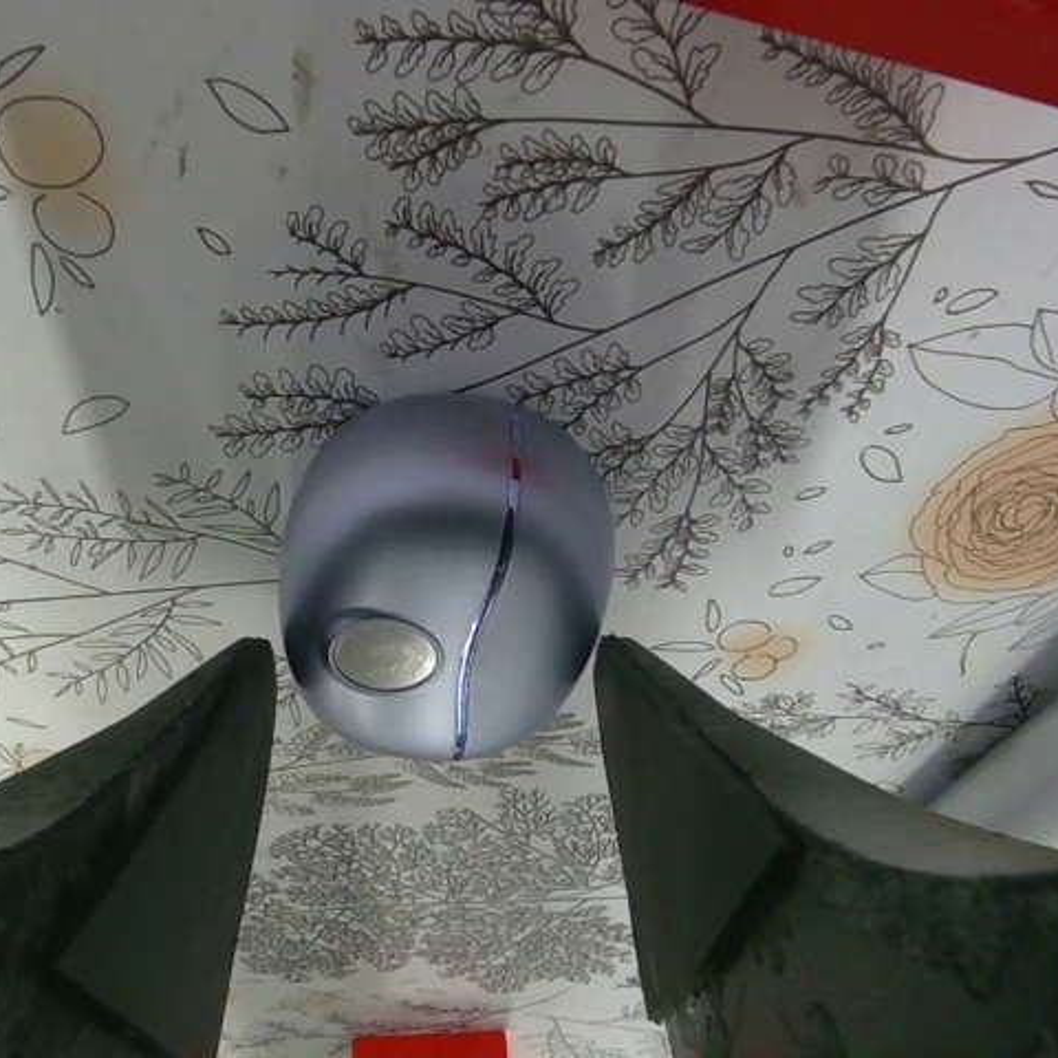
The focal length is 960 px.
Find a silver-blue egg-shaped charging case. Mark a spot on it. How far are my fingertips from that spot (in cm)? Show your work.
Where the fingertips would meet: pixel (433, 657), depth ~ 14.9 cm
Silver-blue egg-shaped charging case: pixel (439, 578), depth ~ 12.9 cm
Forward = object depth - fingertip depth = 12.9 - 14.9 = -2.0 cm
Right of the fingertips ~ 0.1 cm
Down from the fingertips ~ -1.3 cm
Total distance = sqrt(forward**2 + right**2 + down**2) = sqrt((-2.0)**2 + 0.1**2 + (-1.3)**2) = 2.4 cm
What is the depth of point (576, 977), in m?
0.277
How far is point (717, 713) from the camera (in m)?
0.107
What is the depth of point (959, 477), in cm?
15.2
